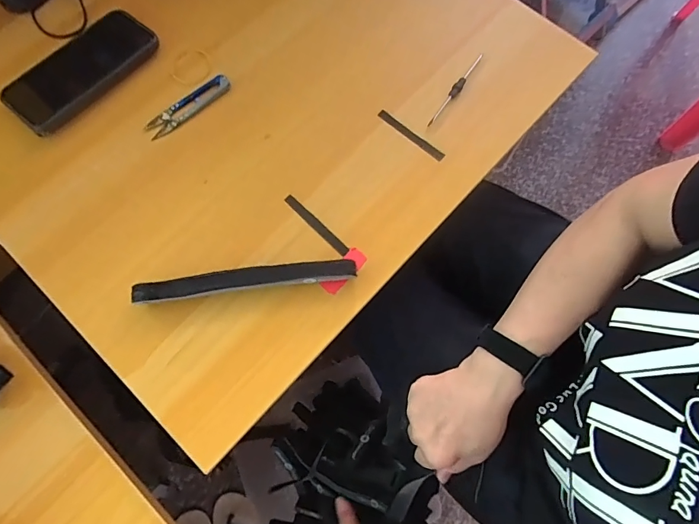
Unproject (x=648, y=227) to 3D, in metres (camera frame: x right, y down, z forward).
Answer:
(0.240, -0.028, 0.332)

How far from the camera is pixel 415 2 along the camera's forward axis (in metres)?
0.50

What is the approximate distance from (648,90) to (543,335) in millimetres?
1131

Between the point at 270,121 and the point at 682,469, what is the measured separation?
1.427ft

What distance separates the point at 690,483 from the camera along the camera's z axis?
22.0 cm

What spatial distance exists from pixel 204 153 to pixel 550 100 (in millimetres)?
383

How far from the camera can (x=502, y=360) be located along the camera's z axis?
373 mm

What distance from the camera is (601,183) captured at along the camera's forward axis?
103.6 cm

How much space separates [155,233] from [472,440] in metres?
0.36

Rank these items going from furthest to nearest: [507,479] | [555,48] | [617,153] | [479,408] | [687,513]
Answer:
[617,153] → [555,48] → [507,479] → [479,408] → [687,513]

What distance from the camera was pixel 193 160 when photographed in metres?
0.43

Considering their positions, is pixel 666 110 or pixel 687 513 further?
pixel 666 110

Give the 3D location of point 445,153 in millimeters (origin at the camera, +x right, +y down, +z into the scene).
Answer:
(101, -115, 436)

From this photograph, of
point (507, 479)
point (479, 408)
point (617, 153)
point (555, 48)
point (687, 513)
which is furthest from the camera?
point (617, 153)

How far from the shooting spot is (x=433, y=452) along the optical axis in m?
0.38

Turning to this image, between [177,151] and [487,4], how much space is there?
0.40 m

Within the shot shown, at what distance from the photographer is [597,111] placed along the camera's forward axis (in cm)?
109.9

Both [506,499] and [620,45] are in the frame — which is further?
[620,45]

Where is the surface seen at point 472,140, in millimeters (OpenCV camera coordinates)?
(132, -131, 445)

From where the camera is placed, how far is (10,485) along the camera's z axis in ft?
1.27

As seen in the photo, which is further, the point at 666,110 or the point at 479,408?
the point at 666,110

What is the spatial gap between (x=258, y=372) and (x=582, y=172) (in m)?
1.00

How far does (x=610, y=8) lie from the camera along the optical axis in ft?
3.63
